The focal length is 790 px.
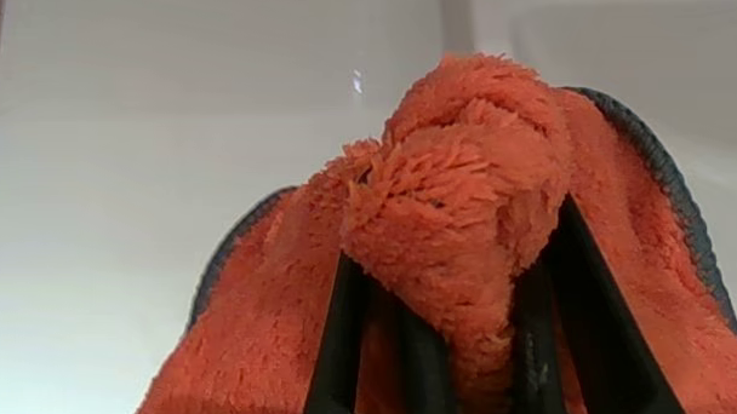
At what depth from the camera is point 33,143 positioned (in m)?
0.384

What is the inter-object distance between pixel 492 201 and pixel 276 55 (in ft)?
1.087

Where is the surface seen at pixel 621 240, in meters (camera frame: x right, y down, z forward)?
(0.041, 0.005, 0.128)

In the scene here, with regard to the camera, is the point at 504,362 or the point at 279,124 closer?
the point at 504,362

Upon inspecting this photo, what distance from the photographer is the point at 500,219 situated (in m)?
0.091

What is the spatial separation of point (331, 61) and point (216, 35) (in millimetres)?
62

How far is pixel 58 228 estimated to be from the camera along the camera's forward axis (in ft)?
1.209

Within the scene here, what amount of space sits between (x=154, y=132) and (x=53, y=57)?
0.069 meters

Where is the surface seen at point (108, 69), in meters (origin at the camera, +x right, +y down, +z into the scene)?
(-0.130, -0.069, 0.401)

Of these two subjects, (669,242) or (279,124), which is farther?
(279,124)

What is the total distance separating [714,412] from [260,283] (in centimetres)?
7.3

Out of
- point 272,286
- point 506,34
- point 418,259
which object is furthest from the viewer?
point 506,34

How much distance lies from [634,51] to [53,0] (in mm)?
299

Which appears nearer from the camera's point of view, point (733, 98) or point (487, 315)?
point (487, 315)

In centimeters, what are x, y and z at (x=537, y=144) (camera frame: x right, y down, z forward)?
(2.1, -0.8, 9.6)

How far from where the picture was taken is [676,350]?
0.120 metres

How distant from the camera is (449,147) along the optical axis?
9.3 cm

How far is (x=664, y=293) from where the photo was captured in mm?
125

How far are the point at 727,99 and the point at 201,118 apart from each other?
274mm

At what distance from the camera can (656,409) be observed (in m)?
0.081

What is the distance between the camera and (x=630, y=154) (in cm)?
14.0

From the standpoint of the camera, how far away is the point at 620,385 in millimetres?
89

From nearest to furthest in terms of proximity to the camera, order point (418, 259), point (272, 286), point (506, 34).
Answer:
point (418, 259), point (272, 286), point (506, 34)
